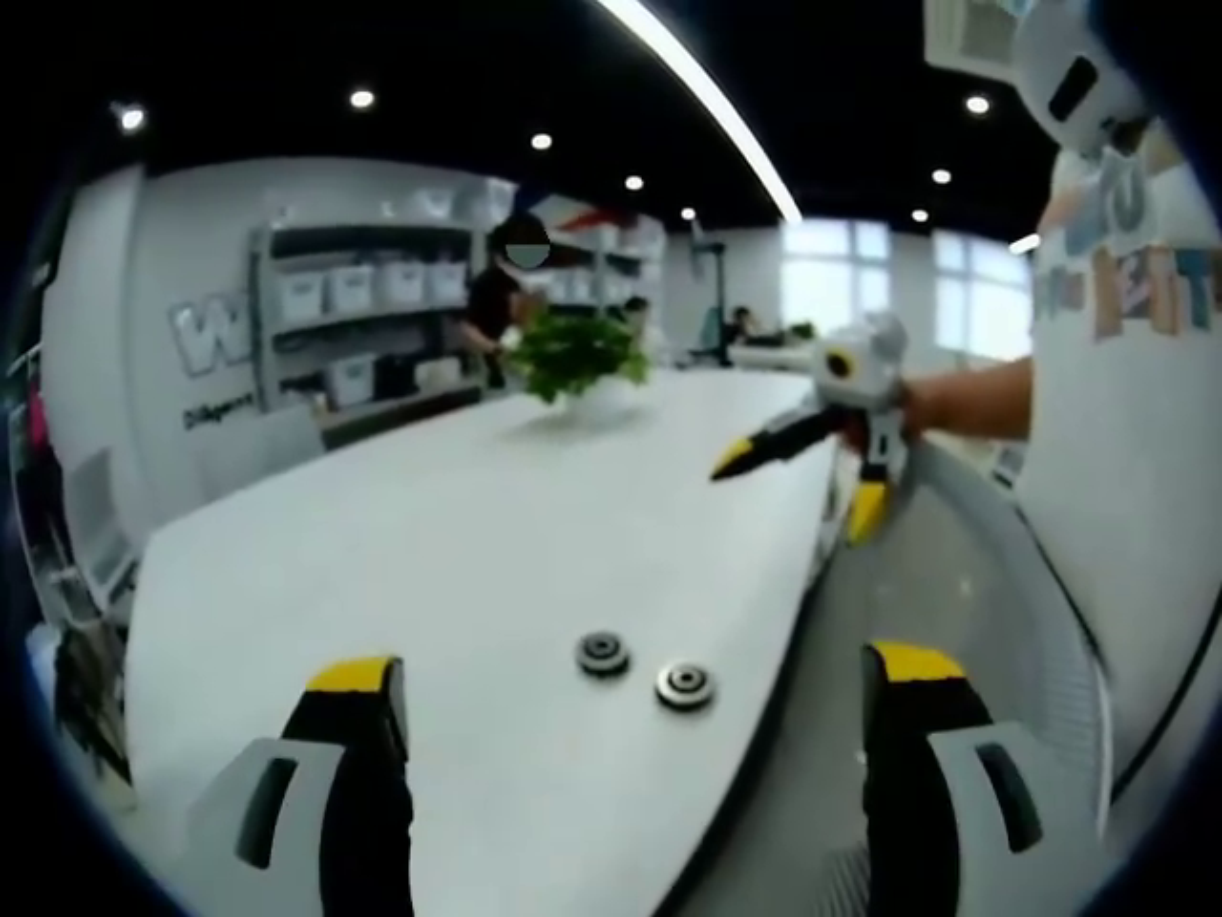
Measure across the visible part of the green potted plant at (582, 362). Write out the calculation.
Physical size ≈ 35.1 cm
Edges: (508, 358), (647, 367)
Size in the image = √((647 - 508)² + (367 - 358)²) = 139 px
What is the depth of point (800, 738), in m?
0.230
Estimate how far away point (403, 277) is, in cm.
187.2
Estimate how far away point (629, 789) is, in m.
0.199
